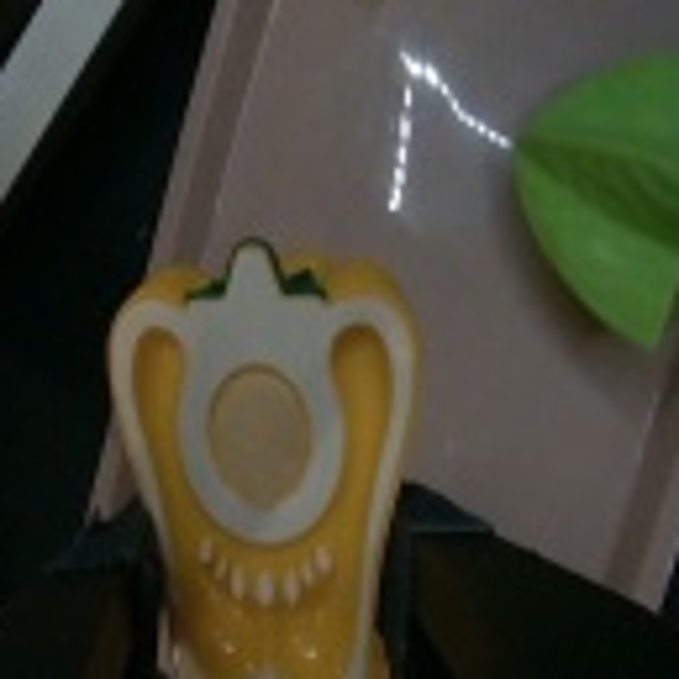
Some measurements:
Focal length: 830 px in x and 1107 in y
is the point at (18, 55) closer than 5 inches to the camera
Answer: No
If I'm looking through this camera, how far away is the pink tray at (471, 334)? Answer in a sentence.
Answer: The range from the camera to the pink tray at (471, 334) is 9.3 inches.
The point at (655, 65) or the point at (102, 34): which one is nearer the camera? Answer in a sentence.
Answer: Of the point at (655, 65) and the point at (102, 34), the one in front from the camera's view is the point at (655, 65).
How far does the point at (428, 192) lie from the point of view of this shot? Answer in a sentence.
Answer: From the lens, the point at (428, 192) is about 9.5 inches away.
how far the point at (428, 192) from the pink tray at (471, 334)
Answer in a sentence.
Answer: The actual distance between the point at (428, 192) and the pink tray at (471, 334) is close to 1.3 inches.
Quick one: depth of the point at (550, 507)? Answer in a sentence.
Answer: The z-distance from the camera to the point at (550, 507) is 9.0 inches.
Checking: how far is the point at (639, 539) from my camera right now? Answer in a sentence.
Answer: By my estimate, the point at (639, 539) is 8.6 inches from the camera.
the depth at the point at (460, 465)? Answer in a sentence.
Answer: Along the camera's viewing axis, the point at (460, 465) is 9.2 inches out.
